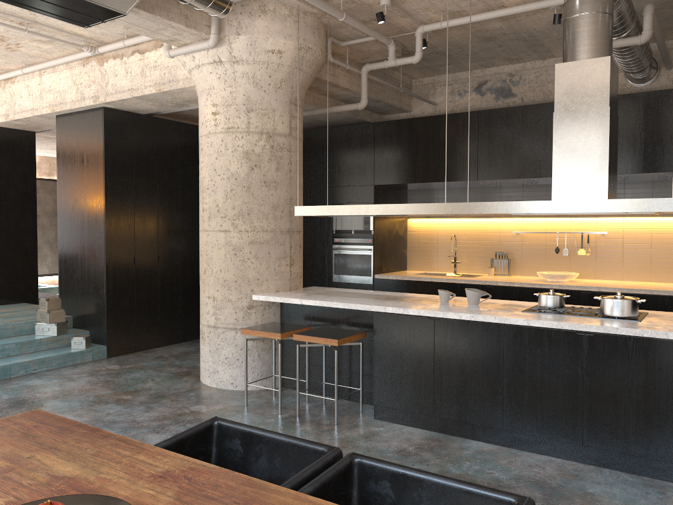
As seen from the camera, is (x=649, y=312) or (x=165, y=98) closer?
(x=649, y=312)

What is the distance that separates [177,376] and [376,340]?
2.55 metres

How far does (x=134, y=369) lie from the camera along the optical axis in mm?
6497

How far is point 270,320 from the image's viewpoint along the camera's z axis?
5730 millimetres

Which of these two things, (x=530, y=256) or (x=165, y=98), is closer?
(x=165, y=98)

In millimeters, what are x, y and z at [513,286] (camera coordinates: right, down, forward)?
(2105, 402, 6926)

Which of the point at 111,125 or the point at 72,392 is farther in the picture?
the point at 111,125

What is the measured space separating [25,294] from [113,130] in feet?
10.9

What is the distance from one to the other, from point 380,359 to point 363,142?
3.99m

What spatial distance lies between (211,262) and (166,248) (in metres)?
2.26

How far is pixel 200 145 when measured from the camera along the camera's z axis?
19.3ft

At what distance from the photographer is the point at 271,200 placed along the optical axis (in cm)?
569

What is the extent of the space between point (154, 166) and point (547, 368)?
554 cm

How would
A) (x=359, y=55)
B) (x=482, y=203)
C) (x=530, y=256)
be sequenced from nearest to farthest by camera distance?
(x=482, y=203), (x=359, y=55), (x=530, y=256)

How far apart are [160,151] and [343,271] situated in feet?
9.67

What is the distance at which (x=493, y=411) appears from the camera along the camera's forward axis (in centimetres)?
427

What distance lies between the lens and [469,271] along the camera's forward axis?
8.27 m

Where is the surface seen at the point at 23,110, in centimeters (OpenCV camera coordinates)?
(-411, -187, 765)

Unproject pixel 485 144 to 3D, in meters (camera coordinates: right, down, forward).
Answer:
(1.80, -1.30, 7.05)

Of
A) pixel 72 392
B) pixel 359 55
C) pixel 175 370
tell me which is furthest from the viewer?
pixel 359 55

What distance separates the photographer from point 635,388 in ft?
12.3

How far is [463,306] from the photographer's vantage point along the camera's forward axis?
4.79 m

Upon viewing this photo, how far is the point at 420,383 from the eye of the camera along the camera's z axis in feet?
15.0
